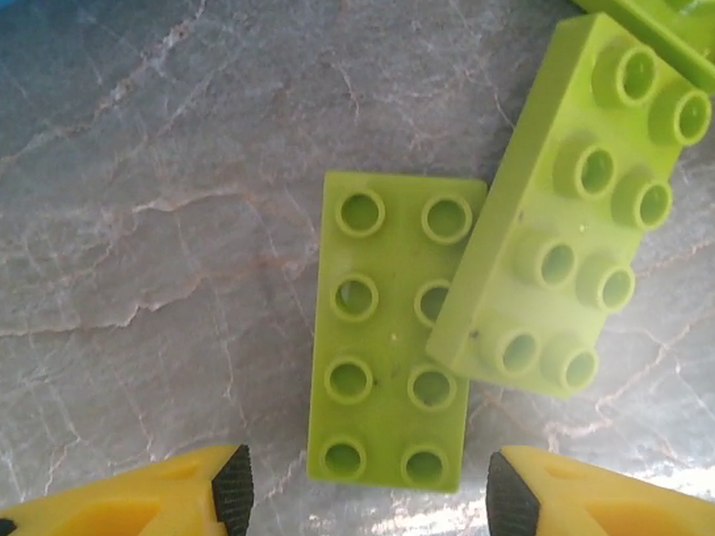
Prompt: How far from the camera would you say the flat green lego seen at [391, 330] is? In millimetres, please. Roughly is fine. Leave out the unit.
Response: 101

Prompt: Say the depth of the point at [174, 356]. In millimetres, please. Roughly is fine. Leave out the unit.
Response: 116

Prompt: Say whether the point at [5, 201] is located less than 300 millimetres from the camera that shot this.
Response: yes

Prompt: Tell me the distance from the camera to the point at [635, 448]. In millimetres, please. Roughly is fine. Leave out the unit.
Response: 110

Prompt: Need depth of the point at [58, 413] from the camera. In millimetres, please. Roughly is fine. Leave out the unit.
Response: 120

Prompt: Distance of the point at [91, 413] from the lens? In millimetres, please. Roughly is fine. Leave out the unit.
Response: 119

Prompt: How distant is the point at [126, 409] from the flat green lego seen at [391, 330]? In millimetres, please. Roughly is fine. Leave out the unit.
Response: 65

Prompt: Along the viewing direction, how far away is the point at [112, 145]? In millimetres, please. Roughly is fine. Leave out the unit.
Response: 113

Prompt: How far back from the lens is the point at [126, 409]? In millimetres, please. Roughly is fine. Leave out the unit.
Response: 118

